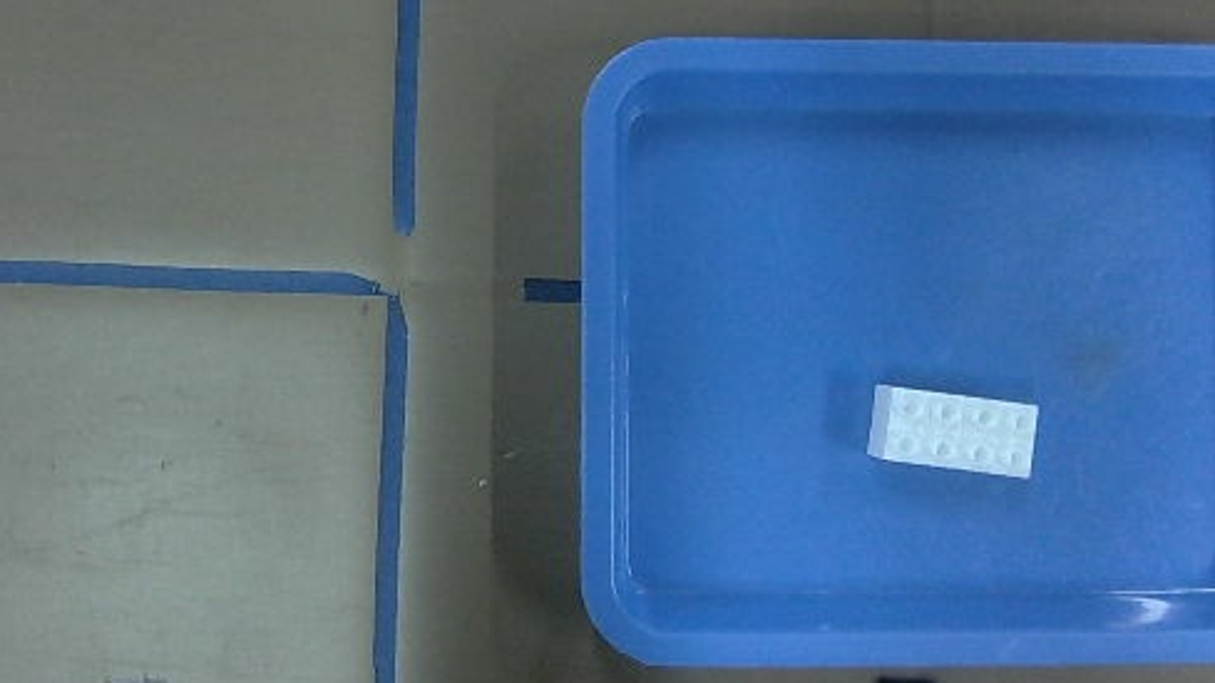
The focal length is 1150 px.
* **width of the block at 972,435 in scene:** 33 mm
* **the block at 972,435 estimated length:** 68 mm
